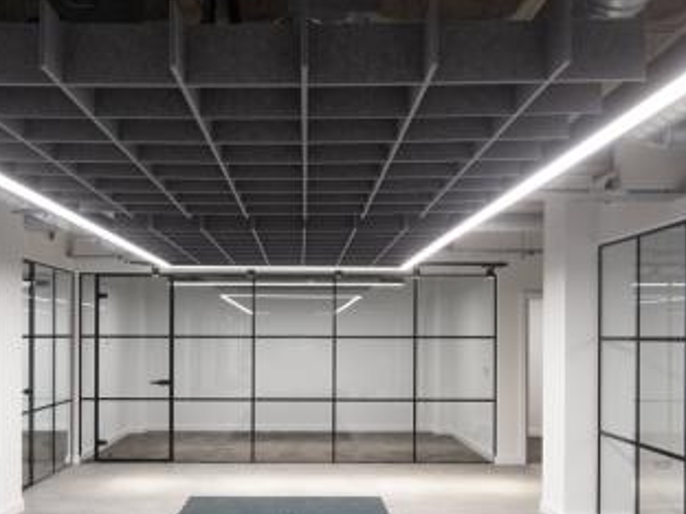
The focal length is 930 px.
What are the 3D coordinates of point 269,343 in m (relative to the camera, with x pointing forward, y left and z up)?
(14.81, 1.19, -1.36)

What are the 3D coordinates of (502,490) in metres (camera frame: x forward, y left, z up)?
(11.64, -1.89, -2.81)

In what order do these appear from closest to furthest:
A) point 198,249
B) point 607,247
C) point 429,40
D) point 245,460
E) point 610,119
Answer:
point 429,40, point 610,119, point 607,247, point 198,249, point 245,460

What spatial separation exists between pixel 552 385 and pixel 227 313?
20.4 ft

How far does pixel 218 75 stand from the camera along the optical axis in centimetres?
388

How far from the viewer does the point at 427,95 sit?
4363mm

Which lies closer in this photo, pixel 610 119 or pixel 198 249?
pixel 610 119

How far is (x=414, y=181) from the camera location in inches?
256

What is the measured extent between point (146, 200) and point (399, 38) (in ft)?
12.7

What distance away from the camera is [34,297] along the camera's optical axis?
11.2m

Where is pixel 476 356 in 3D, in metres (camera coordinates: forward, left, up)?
(14.58, -1.99, -1.51)

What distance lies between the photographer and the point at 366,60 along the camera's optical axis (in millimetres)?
3903

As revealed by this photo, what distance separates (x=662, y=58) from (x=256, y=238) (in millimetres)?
6958

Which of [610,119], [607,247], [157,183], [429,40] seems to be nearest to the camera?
[429,40]

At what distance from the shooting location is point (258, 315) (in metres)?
14.8

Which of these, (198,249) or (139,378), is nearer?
(198,249)

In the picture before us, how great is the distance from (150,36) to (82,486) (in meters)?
8.86

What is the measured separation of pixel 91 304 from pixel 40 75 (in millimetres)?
10745

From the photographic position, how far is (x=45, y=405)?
11.9 metres

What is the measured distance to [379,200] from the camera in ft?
24.3

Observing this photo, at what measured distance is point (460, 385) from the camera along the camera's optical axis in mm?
15013

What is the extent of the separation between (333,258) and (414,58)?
9142 mm

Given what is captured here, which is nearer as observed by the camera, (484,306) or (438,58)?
(438,58)
